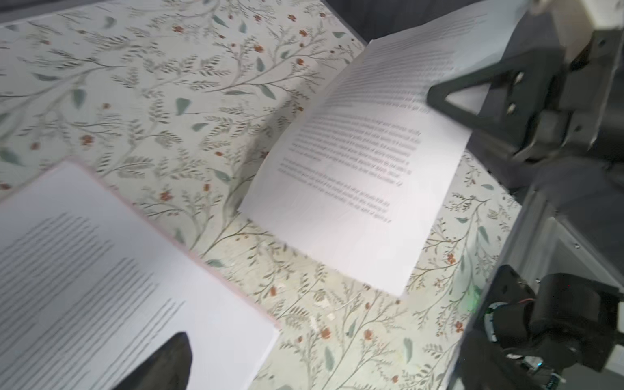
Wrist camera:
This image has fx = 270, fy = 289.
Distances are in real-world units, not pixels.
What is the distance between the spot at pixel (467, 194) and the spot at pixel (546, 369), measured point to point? 10.6 in
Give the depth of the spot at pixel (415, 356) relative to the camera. 14.0 in
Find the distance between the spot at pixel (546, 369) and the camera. 15.4 in
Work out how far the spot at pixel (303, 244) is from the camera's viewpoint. 10.0 in
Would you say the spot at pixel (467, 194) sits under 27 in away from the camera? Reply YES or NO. YES
